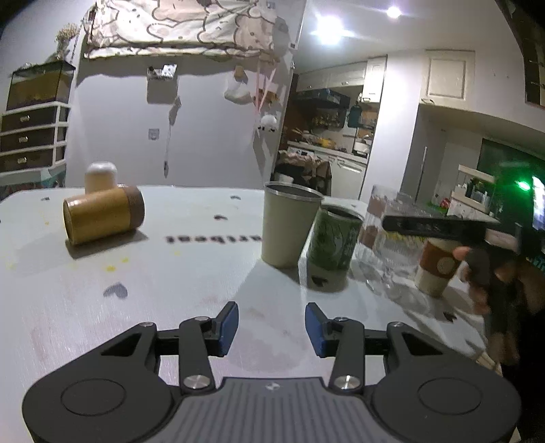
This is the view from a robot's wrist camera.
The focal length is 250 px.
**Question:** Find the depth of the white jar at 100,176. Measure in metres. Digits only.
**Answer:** 0.327

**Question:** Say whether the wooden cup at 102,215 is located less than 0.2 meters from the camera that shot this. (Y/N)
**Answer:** N

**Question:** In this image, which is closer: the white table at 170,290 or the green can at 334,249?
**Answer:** white table

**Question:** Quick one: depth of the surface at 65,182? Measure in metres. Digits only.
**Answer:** 0.924

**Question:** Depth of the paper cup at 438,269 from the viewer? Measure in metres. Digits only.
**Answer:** 0.321

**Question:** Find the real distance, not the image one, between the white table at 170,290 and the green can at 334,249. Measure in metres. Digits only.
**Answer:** 0.226

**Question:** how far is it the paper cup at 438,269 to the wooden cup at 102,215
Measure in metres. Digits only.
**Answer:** 0.490

